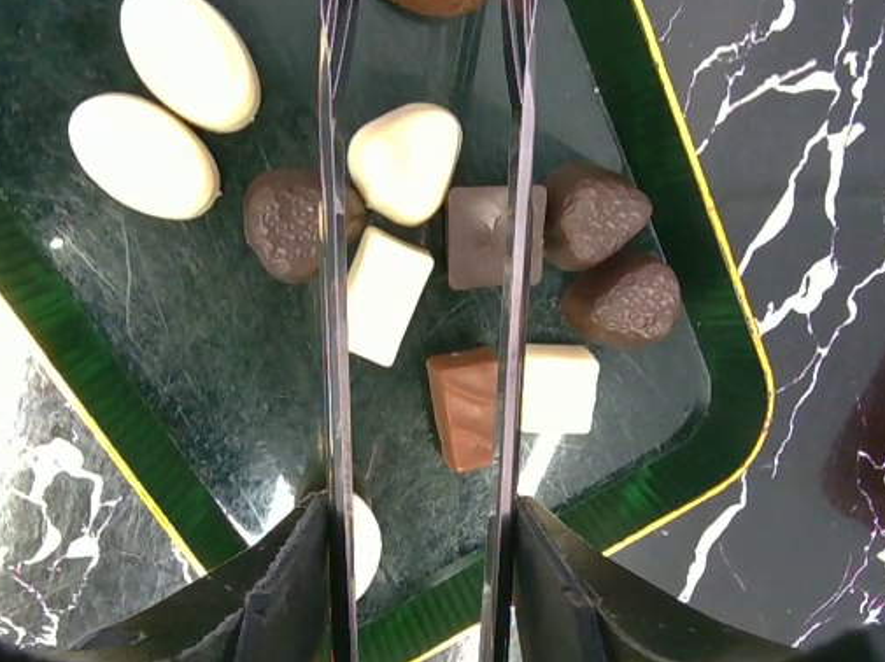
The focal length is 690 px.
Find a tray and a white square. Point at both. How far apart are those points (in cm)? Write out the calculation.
Tray: at (181, 351), depth ≈ 20.1 cm
White square: at (391, 270), depth ≈ 19.2 cm
Gap in the image plane ≈ 6.6 cm
Depth gap = 20.1 - 19.2 = 0.9 cm
Total distance = √(gap in the image plane² + depth gap²) = √(6.6² + 0.9²) = 6.7 cm
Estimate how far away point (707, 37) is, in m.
0.20
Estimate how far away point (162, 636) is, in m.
0.07
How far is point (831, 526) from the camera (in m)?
0.26
